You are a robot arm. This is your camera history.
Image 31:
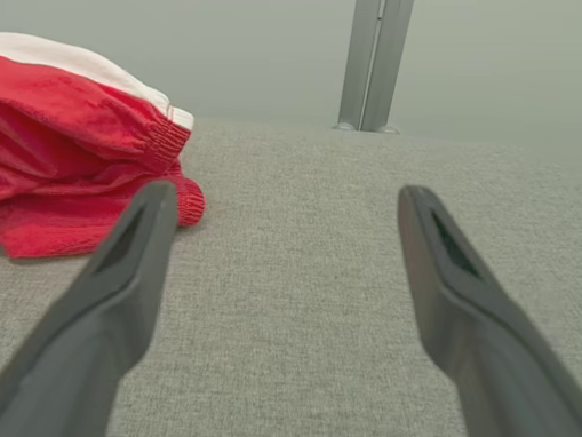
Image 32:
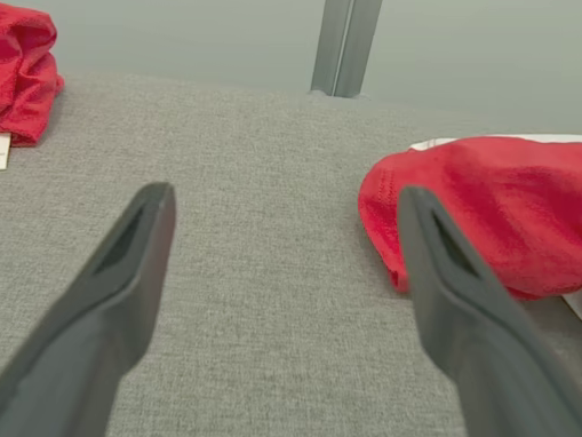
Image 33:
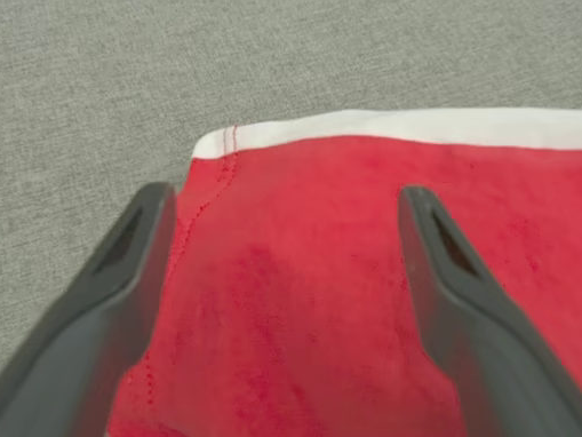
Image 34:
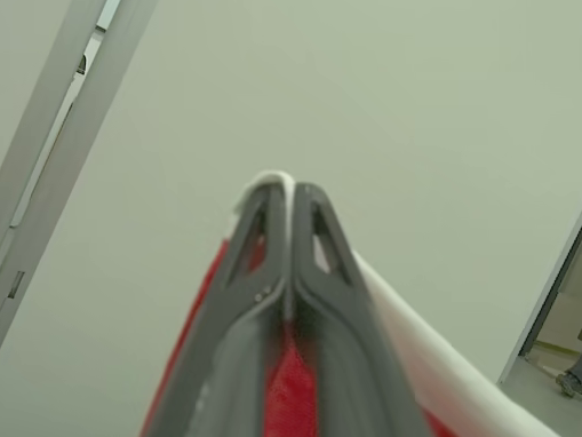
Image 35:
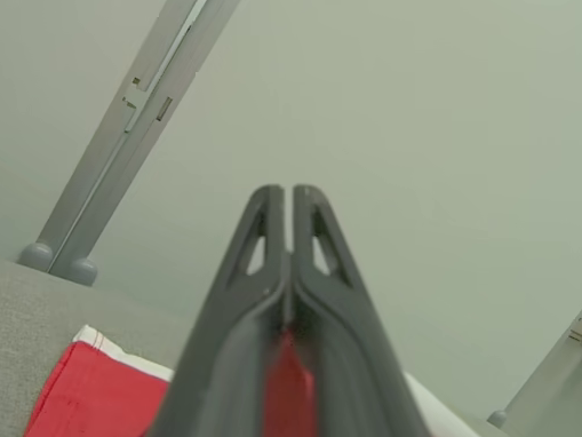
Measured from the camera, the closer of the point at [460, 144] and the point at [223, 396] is the point at [223, 396].
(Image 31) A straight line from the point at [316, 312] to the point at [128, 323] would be 20.7 centimeters long.
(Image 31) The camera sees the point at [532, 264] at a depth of 33.1 centimeters.
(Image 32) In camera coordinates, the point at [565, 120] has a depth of 83.6 centimeters.
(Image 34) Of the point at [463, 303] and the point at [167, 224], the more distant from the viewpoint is the point at [463, 303].
